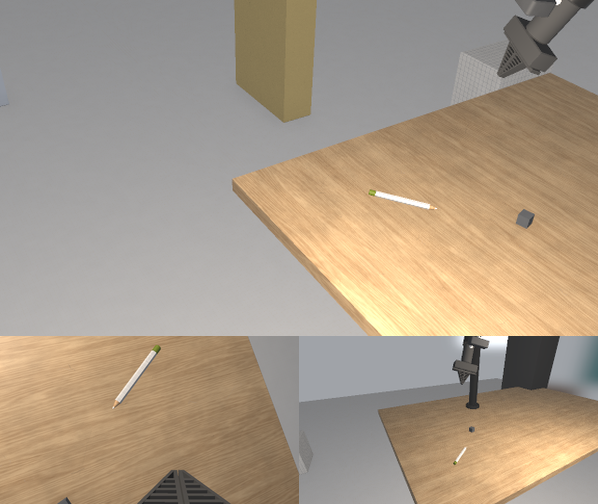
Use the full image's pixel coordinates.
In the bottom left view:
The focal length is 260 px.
Question: Looking down the gripper's axis, how far ahead of the tips is the pencil? In m, please. Answer in JSON.
Answer: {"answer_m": 0.261}

Question: Which way, up or down in its own camera frame, should the end effector shift to point directly at the pencil? Answer in JSON.
Answer: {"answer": "up"}

Question: Tell me the sideways distance I'd have to cover to line up with the pencil. In m, please. Answer in JSON. Use signs: + is right.
Answer: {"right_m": -0.041}

